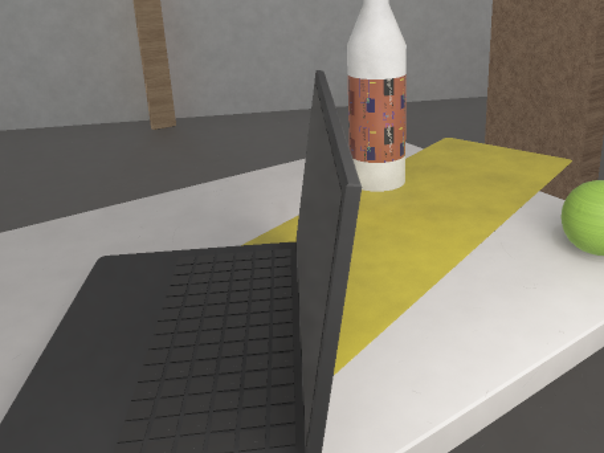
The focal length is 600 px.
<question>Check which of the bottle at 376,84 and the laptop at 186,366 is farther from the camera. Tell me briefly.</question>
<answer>The bottle, I'd say.</answer>
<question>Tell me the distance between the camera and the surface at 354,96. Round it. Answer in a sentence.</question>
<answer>Its depth is about 75 cm.</answer>
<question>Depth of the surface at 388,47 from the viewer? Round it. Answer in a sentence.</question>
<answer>It's roughly 71 cm from the lens.</answer>
